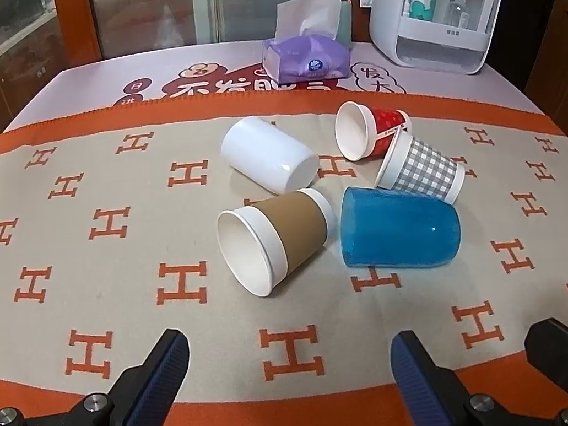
How far is it from the blue cup located at (x=389, y=229) over to the red paper cup located at (x=365, y=132), in cm? Roughly is fine. Just the number.
15
Would the blue cup located at (x=389, y=229) go between two walls 4.9 centimeters apart? Answer yes or no.
No
What is the direct line distance between the white plastic cup located at (x=258, y=149) and the purple tissue pack located at (x=307, y=57), in cm? Roughly is fine. Just the number.
29
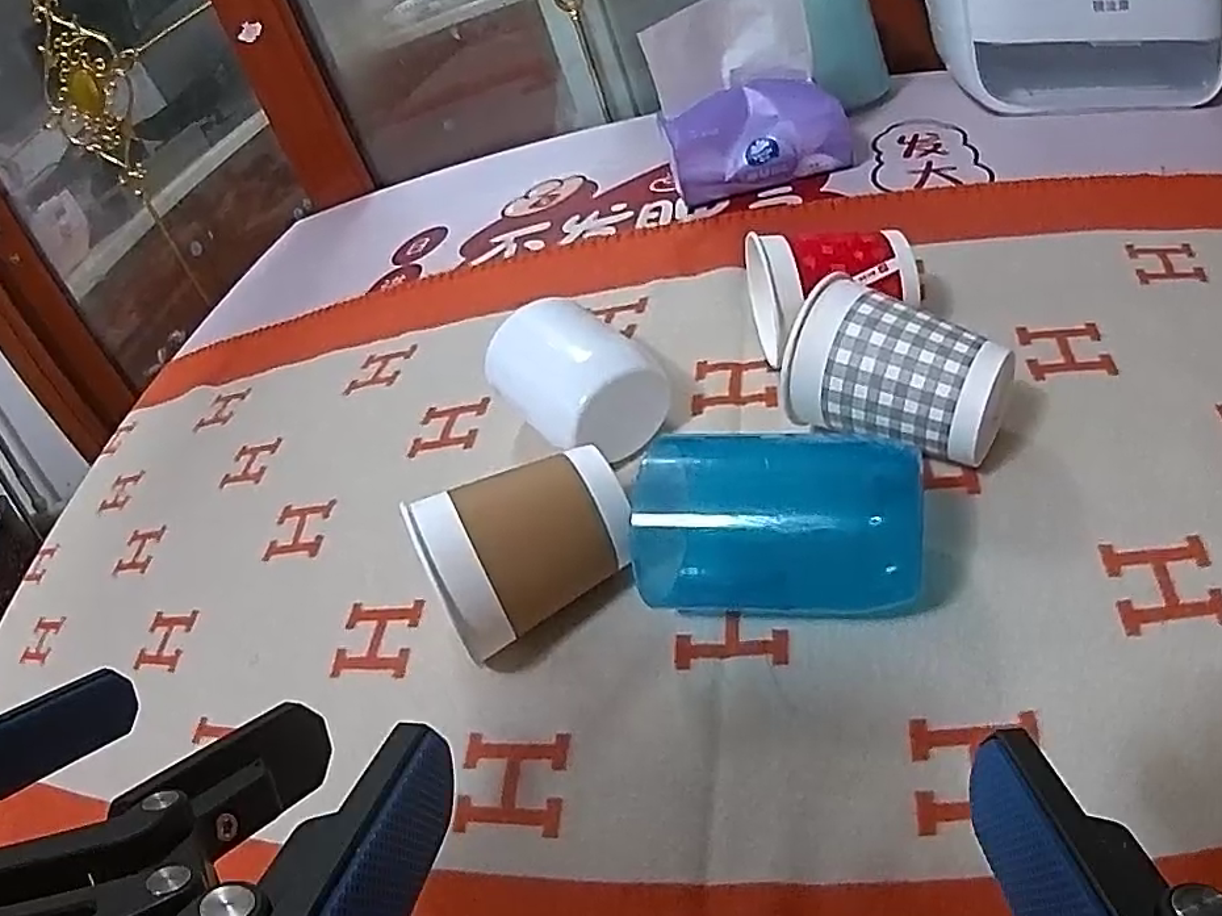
How far is it from the translucent blue cup located at (x=789, y=526) over to the brown-sleeved paper cup located at (x=518, y=543), in cm? Roughly is fine. Just the number.
11
Would the translucent blue cup located at (x=789, y=526) go between two walls 3 centimeters apart? Answer yes or no.
No
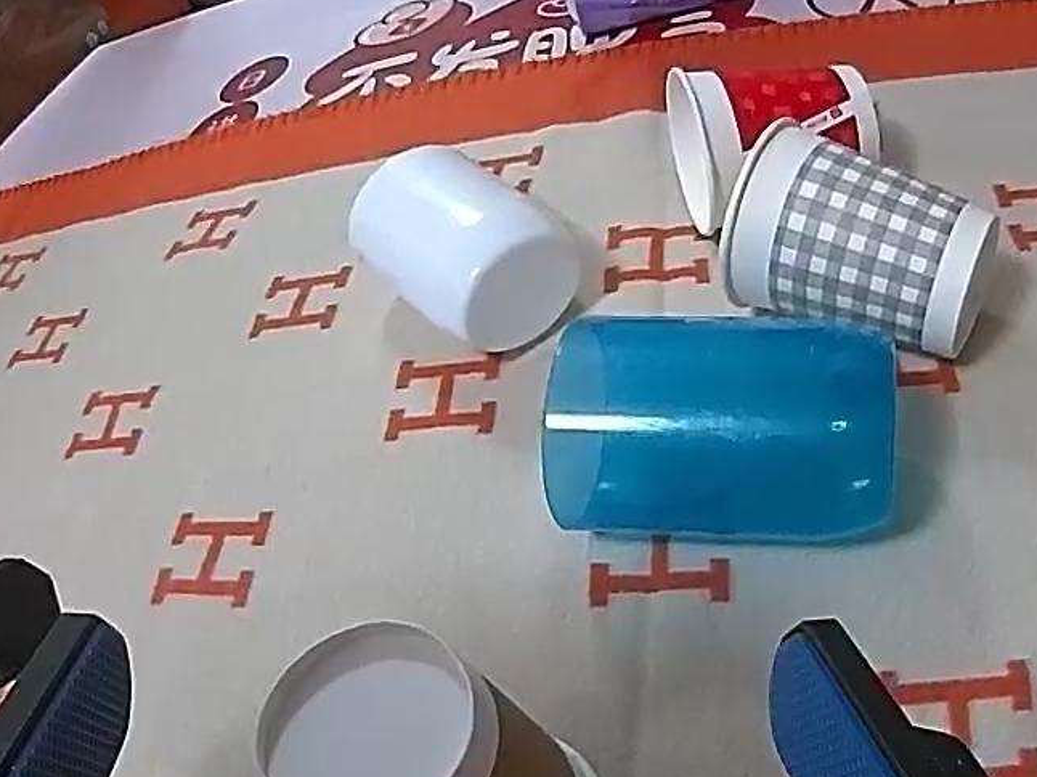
How far is it from the grey checked paper cup located at (x=829, y=233) over to the white cup located at (x=464, y=248), in cm? Roughly is fine. Just the number.
14
Would the blue plastic cup located at (x=705, y=429) go between two walls 20 centimeters apart? Answer yes or no.
Yes
